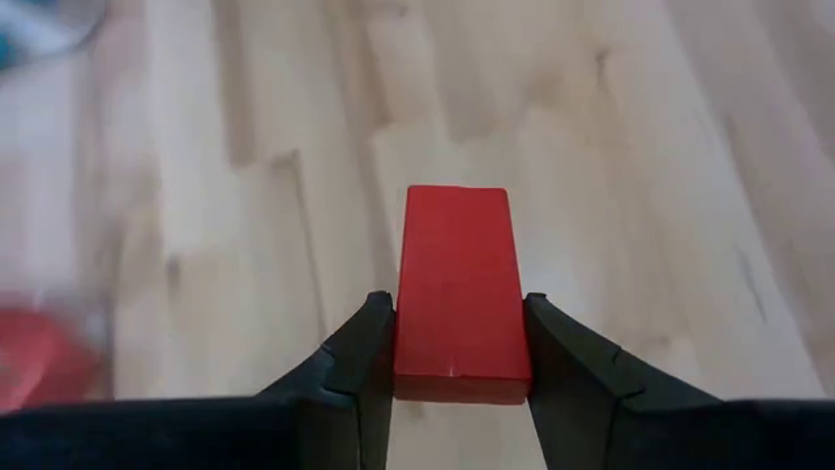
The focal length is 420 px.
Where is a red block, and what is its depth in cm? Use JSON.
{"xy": [462, 363], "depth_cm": 8.9}
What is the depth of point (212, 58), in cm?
26.8
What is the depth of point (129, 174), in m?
0.257
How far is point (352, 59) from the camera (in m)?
0.254
